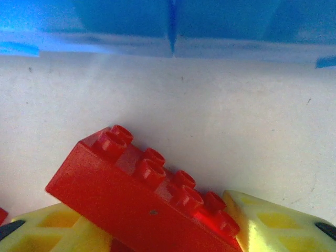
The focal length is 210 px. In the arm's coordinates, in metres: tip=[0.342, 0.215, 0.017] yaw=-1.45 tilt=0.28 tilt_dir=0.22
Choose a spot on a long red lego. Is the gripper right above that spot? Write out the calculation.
Long red lego: pixel (147, 204)
Spot straight below the gripper: (169, 200)
Offset right in the picture ≈ -0.006 m
Offset up in the picture ≈ 0.015 m
Picture right, in the arm's axes = (cos(yaw), sin(yaw)) = (cos(-1.45), sin(-1.45)) = (0.121, -0.993)
Picture up, in the arm's axes = (-sin(yaw), cos(yaw)) = (0.993, 0.121)
Move = offset right * picture right + offset up * picture up = -0.006 * (0.121, -0.993) + 0.015 * (0.993, 0.121) = (0.014, 0.008) m
Target = tip + move = (0.342, 0.215) + (0.014, 0.008) = (0.356, 0.223) m
Length of the move = sqrt(0.014^2 + 0.008^2) = 0.016 m
Lined up (within 0.02 m)? 0.016 < 0.02, so yes
